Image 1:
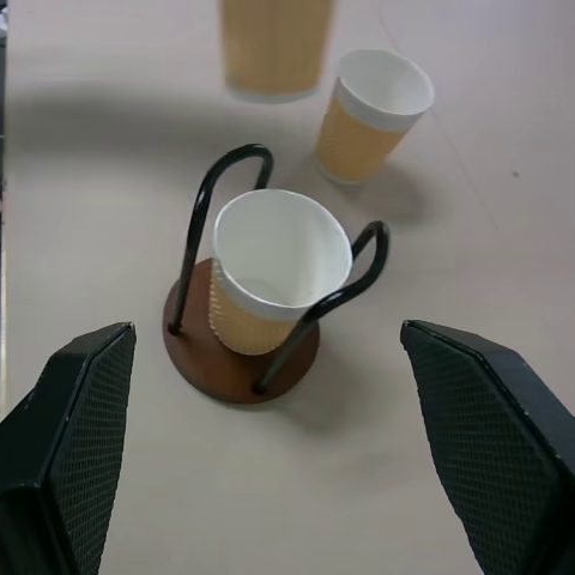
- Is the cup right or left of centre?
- Right
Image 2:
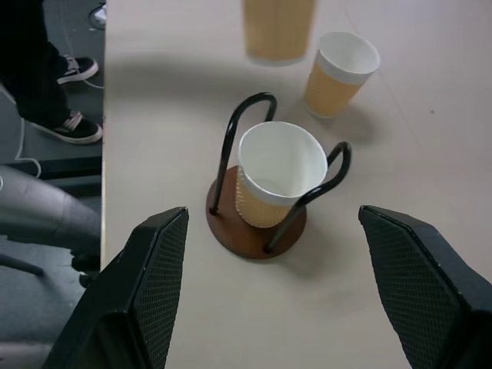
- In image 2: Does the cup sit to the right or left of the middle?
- Right
